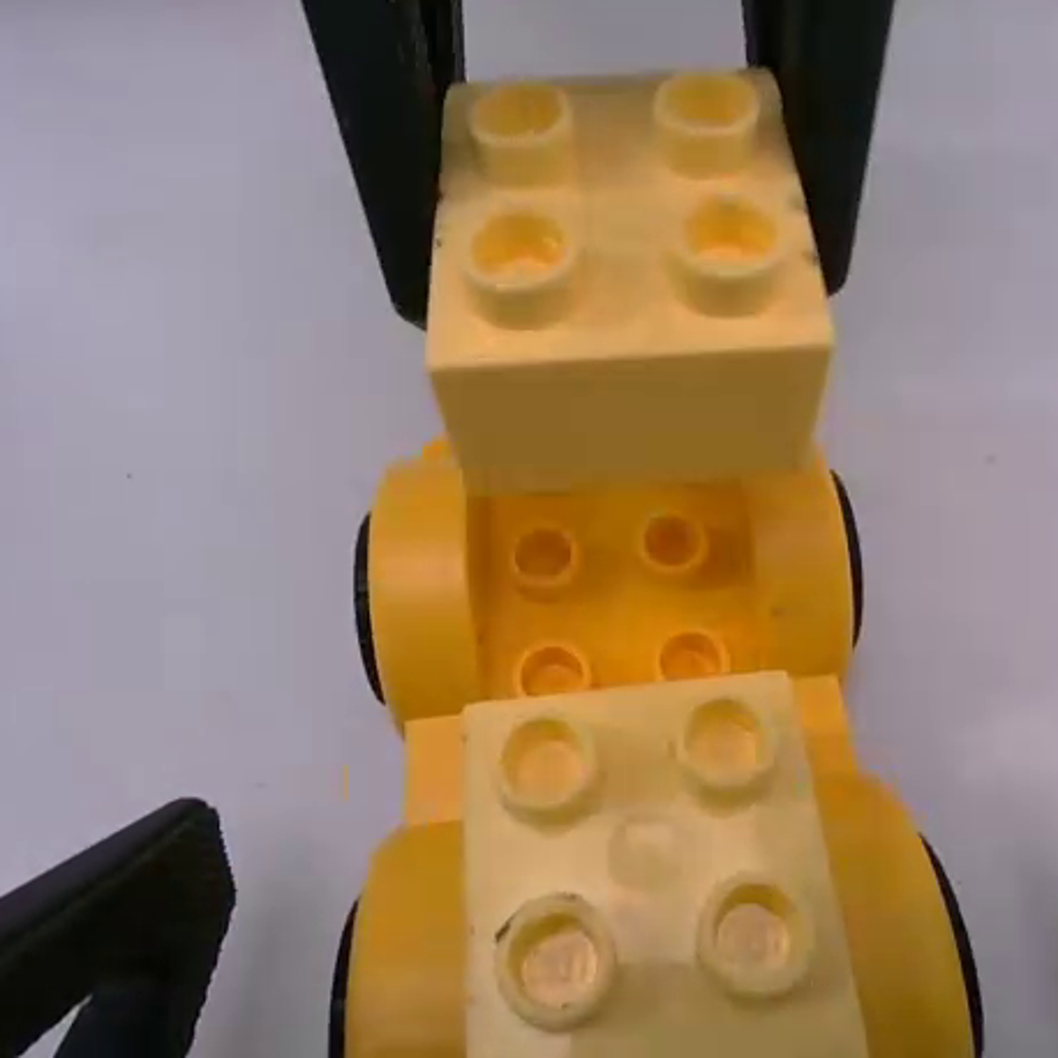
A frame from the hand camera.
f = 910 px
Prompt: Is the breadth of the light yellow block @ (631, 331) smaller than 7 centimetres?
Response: Yes

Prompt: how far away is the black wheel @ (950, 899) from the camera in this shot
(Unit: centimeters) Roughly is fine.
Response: About 9 centimetres

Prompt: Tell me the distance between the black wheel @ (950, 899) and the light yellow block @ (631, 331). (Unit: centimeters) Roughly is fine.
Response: About 6 centimetres

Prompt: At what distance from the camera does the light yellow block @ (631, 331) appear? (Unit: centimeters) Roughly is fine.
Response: About 7 centimetres

